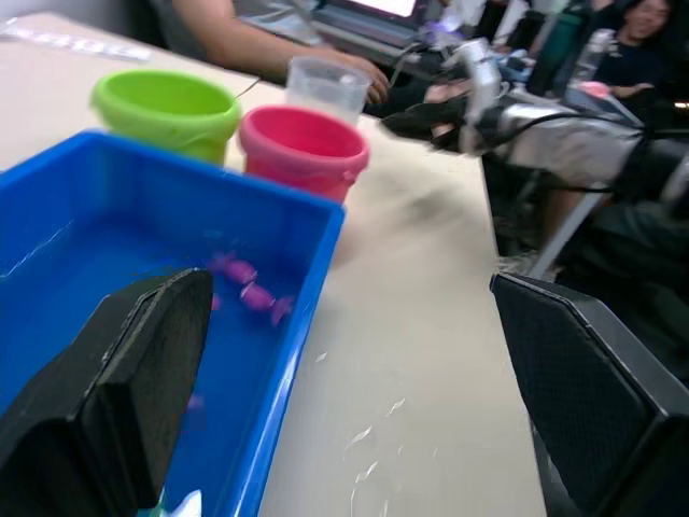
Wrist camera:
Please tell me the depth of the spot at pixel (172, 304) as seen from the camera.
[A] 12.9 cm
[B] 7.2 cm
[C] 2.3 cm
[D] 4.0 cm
[B] 7.2 cm
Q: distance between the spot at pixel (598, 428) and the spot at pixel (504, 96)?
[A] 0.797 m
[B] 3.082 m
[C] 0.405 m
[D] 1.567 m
[C] 0.405 m
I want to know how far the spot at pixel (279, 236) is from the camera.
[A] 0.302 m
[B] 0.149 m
[A] 0.302 m
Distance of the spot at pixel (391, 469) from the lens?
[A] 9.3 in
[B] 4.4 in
[A] 9.3 in
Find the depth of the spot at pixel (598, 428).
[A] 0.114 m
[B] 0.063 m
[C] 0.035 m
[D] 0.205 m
[B] 0.063 m
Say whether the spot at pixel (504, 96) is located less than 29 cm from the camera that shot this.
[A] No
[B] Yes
[A] No
